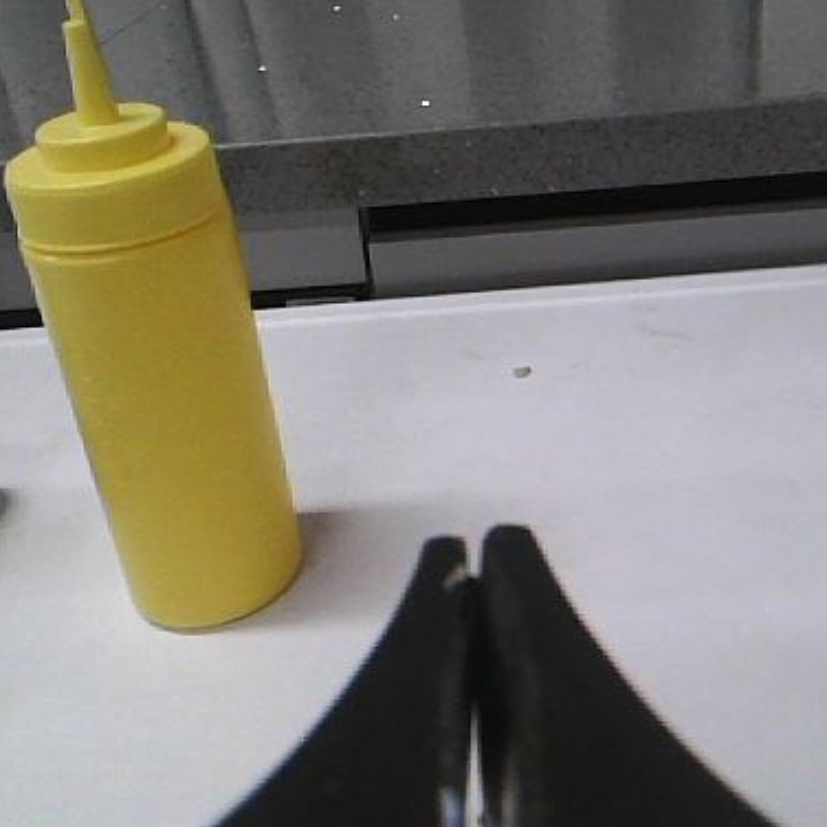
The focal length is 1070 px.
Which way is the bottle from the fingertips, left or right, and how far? 10.1 centimetres left to line up with the bottle.
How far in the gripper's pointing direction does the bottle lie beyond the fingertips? About 19.7 centimetres along the axis.
